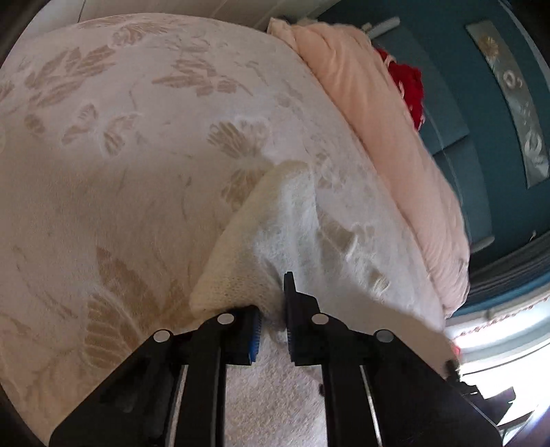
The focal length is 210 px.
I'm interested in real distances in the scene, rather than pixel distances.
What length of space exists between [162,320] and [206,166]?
0.12 m

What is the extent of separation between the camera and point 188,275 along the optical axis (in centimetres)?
12.6

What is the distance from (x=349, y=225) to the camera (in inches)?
12.22

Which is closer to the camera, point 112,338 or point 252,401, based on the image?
point 112,338

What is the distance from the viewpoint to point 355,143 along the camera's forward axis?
0.50 meters

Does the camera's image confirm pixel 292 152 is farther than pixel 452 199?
No

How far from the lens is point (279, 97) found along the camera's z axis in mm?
285

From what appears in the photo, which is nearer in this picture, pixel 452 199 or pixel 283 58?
pixel 283 58

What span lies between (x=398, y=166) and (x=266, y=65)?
1.675 feet

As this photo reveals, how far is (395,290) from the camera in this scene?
402 mm

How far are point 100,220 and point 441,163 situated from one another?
175.9 cm

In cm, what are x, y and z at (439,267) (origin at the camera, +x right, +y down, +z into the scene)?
(82.2, 20.4, 80.5)

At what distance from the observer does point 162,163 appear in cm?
13.2

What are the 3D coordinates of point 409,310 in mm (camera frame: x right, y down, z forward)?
(366, 230, 457)

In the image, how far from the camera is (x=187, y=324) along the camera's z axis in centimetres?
11.5

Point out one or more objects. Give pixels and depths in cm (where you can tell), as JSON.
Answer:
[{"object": "folded peach blanket", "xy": [378, 138], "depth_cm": 55.3}, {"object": "cream knitted garment", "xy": [261, 241]}, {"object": "teal wall", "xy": [498, 103]}, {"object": "pale floral bedspread", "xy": [120, 155], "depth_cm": 10.9}]

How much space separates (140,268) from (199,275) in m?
0.04

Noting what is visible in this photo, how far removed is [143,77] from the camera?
130mm
